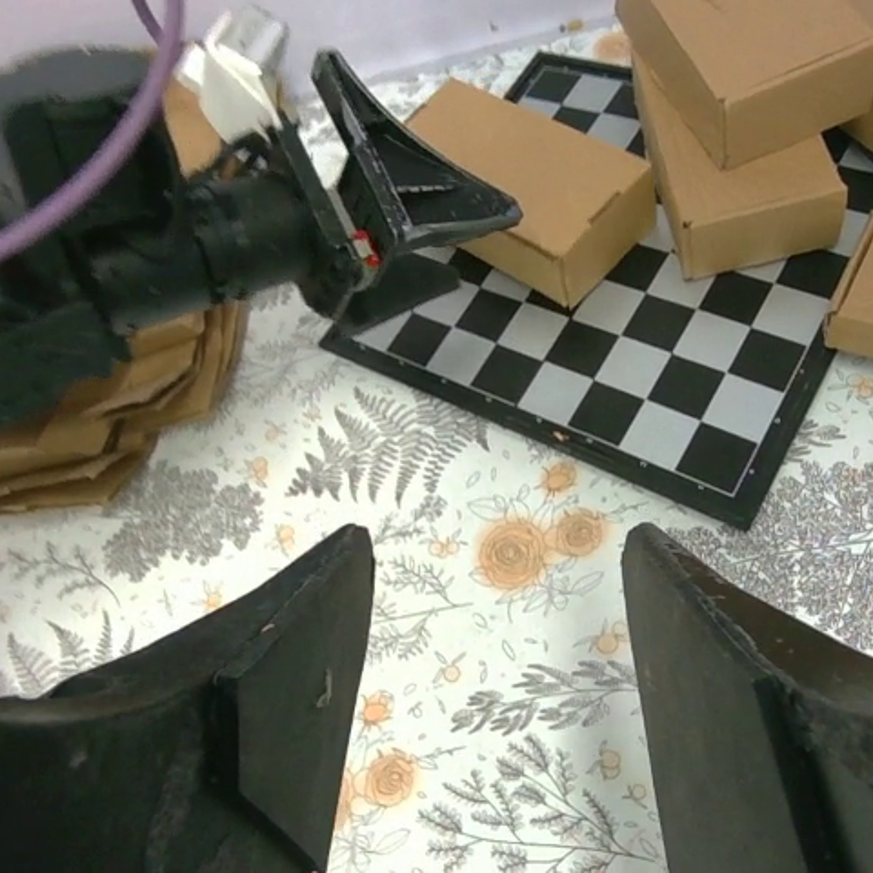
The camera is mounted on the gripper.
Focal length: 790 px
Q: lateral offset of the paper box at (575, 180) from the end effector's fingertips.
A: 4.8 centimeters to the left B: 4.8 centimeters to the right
B
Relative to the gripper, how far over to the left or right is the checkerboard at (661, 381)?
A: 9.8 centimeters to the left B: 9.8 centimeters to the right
B
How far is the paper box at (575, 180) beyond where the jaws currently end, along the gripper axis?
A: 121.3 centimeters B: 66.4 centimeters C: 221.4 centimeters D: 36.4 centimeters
D
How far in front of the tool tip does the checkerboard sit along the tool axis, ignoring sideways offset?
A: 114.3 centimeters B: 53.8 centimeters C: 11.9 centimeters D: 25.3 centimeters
D
